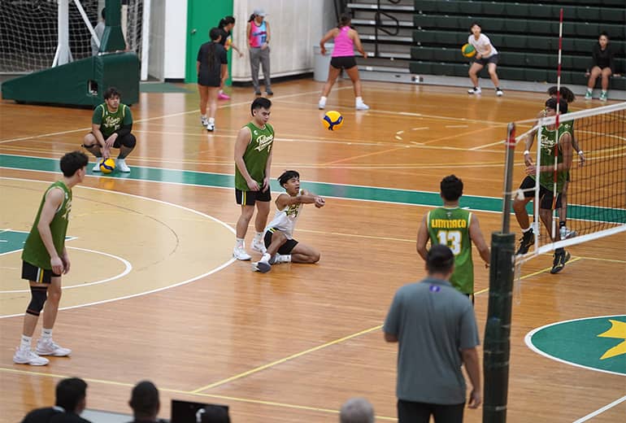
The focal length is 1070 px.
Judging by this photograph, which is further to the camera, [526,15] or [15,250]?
[526,15]

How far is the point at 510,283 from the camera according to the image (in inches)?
277

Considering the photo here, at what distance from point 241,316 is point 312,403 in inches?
95.0

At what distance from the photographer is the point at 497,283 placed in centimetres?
702

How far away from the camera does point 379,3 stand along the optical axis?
33812 millimetres

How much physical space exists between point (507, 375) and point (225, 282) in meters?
5.32

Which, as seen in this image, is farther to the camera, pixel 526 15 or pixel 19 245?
pixel 526 15

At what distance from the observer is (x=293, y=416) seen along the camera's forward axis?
8.00 meters

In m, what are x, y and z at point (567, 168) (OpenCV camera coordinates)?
(2.91, -0.49, 12.20)

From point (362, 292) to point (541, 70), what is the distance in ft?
70.7

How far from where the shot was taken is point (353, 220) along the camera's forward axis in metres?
14.9

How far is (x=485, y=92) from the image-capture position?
1228 inches

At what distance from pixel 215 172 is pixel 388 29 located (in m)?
17.4

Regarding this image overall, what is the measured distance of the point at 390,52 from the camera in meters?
33.9

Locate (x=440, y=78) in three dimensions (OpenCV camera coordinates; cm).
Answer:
(390, -407, 3272)

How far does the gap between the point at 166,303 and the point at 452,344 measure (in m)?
5.37

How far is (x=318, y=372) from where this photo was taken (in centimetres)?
905

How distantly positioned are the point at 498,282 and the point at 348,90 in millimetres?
23683

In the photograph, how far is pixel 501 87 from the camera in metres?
32.0

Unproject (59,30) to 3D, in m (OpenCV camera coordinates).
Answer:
(-5.78, -4.13, 24.41)

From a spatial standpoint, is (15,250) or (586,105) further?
(586,105)

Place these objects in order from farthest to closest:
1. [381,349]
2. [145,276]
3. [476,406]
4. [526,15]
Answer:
[526,15], [145,276], [381,349], [476,406]

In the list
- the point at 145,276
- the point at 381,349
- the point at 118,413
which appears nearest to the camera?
the point at 118,413
